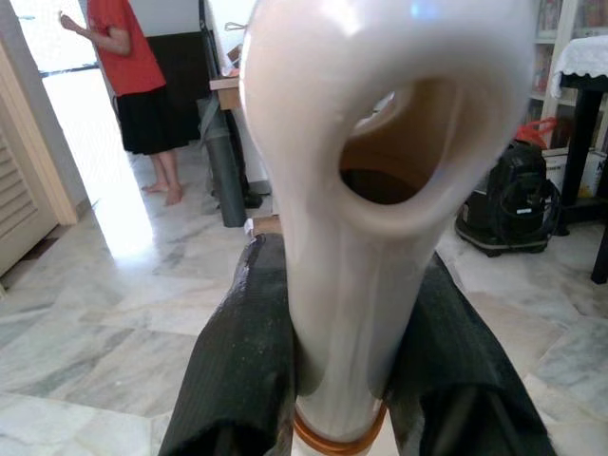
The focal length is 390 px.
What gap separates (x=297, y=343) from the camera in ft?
0.222

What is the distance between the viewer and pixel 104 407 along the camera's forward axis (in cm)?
101.4

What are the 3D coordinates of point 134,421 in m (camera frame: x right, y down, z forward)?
(-0.434, 0.494, 0.968)

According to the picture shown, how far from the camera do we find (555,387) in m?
0.929

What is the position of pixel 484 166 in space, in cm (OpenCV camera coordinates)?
(3.1, -1.0, 6.8)

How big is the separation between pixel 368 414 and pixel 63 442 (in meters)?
1.163

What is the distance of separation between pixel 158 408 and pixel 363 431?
42.76 inches

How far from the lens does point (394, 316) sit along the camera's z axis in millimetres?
61

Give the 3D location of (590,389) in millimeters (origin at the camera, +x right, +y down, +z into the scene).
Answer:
(667, 390, 917)

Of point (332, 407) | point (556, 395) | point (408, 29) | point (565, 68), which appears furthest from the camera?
point (565, 68)

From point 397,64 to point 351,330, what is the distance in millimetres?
40

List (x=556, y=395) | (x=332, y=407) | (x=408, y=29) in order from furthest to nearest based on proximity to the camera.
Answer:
(x=556, y=395) > (x=332, y=407) > (x=408, y=29)

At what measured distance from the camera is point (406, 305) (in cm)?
6.1

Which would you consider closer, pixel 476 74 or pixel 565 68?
pixel 476 74

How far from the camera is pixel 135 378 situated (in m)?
1.087

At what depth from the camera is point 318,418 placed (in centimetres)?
7.8

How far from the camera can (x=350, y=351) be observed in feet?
0.208

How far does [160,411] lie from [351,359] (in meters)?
1.097

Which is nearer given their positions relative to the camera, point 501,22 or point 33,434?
point 501,22

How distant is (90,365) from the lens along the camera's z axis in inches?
45.21

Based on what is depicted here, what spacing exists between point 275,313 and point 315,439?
0.111 ft

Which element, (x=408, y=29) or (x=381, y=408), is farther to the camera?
(x=381, y=408)
